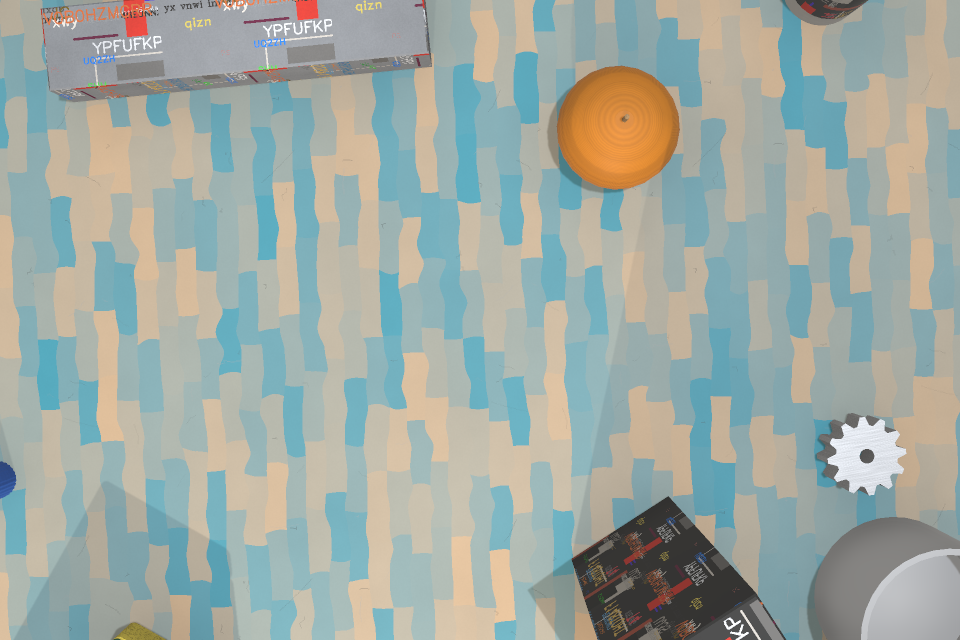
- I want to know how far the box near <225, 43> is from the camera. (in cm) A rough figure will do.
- ~59 cm
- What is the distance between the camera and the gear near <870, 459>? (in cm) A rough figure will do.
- ~61 cm
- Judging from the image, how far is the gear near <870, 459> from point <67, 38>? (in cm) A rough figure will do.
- ~47 cm
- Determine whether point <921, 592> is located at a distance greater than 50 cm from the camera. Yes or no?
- Yes
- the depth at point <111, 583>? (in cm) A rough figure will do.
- ~63 cm
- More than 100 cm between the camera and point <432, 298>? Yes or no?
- No
